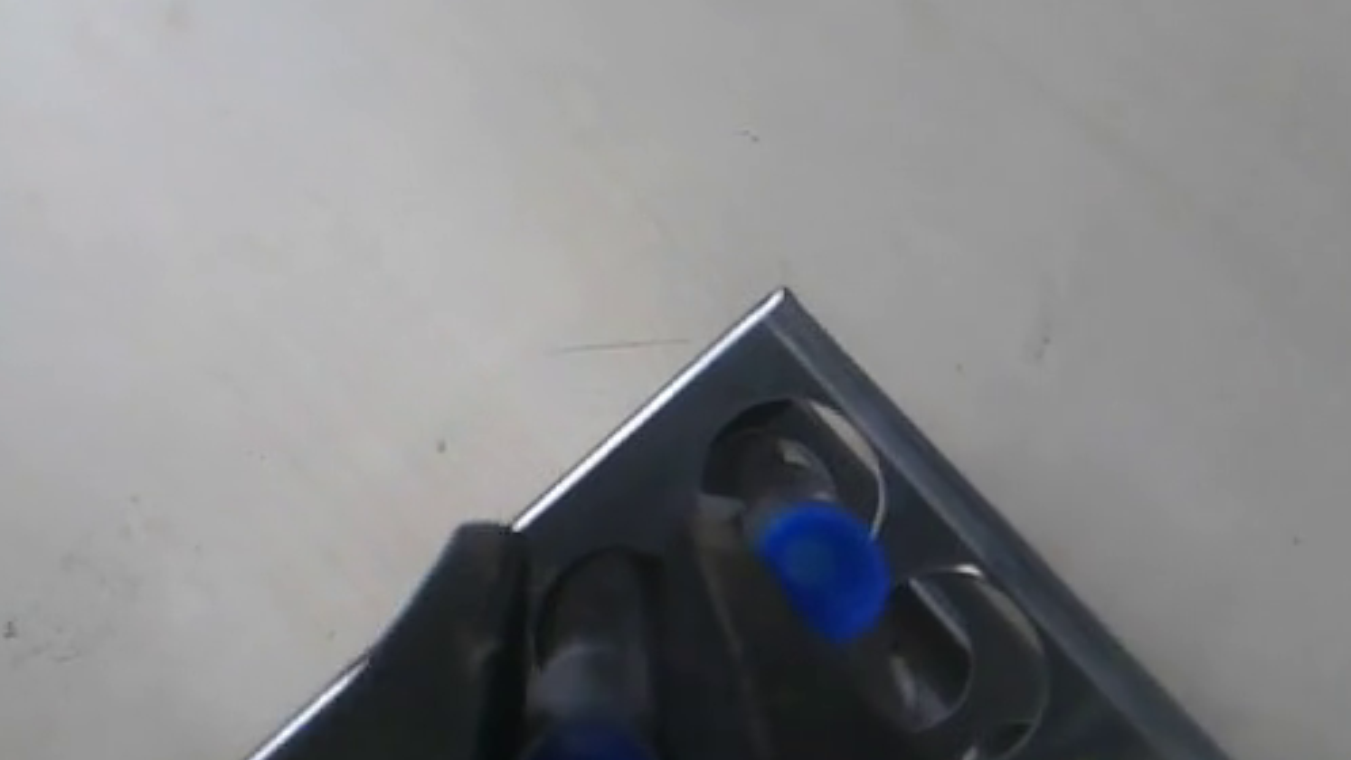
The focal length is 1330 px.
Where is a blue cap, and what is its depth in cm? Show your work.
Position in the image: (820, 549)
Edges: (792, 508), (870, 626)
Apparent span = √((870 − 792)² + (626 − 508)²) = 141 px
True span ≈ 1.2 cm
Distance from the camera = focal length × true span / apparent span = 1330 × 1.2 / 141 = 11.3 cm
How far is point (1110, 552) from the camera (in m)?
0.23
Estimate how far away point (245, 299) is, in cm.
24.4
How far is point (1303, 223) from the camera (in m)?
0.23
